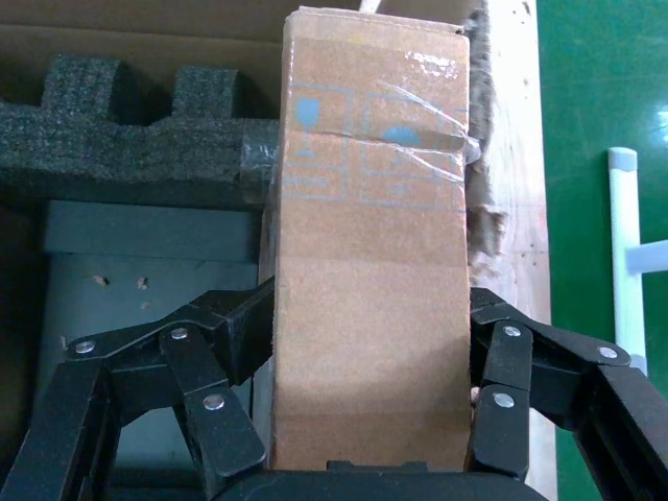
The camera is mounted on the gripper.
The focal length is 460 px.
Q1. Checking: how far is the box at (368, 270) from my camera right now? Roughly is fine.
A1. Approx. 12 cm

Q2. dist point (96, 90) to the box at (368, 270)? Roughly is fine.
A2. Approx. 28 cm

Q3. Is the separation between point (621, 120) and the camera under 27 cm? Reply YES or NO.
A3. NO

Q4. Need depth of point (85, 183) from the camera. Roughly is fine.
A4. Approx. 32 cm

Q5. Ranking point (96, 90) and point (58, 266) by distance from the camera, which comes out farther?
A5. Point (58, 266)

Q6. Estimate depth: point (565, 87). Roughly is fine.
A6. Approx. 42 cm

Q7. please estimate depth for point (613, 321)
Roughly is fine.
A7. Approx. 41 cm

